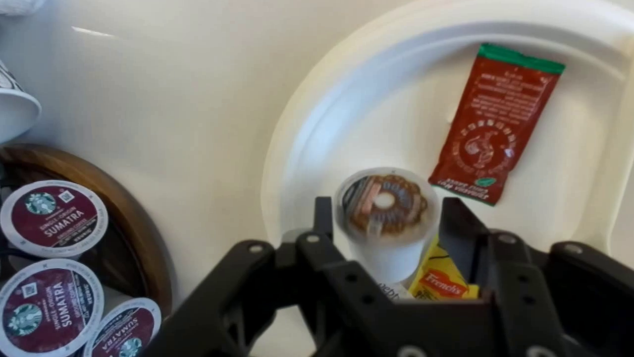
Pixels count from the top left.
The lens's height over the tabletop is 0.206 meters.
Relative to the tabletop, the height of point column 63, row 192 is 0.046 meters.
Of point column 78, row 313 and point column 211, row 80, point column 78, row 313 is higher.
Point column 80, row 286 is 0.068 meters above the tabletop.
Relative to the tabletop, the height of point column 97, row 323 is 0.066 meters.
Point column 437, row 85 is 0.000 meters above the tabletop.
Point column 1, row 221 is 0.080 meters above the tabletop.
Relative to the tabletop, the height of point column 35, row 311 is 0.090 meters.
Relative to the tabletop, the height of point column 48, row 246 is 0.071 meters.
